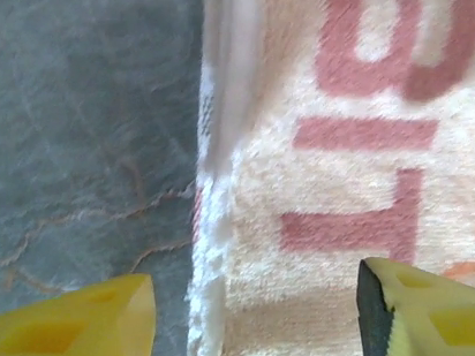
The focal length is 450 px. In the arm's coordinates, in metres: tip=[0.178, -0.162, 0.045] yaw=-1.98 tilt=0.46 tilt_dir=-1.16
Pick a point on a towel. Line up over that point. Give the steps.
Towel: pixel (412, 89)
Where the gripper would land: (231, 249)
Gap right in the image ≈ 0.045 m
Gap up in the image ≈ 0.037 m
Image right, in the arm's axes = (cos(yaw), sin(yaw)) = (cos(-1.98), sin(-1.98)) = (-0.398, -0.917)
Image up, in the arm's axes = (-sin(yaw), cos(yaw)) = (0.917, -0.398)
Move = gap right * image right + gap up * image up = 0.045 * (-0.398, -0.917) + 0.037 * (0.917, -0.398) = (0.016, -0.056) m
New position = tip + move = (0.178, -0.162) + (0.016, -0.056) = (0.194, -0.218) m
Length of the move = sqrt(0.016^2 + (-0.056)^2) = 0.058 m
Lined up already (within 0.02 m)? 0.058 >= 0.02, so no
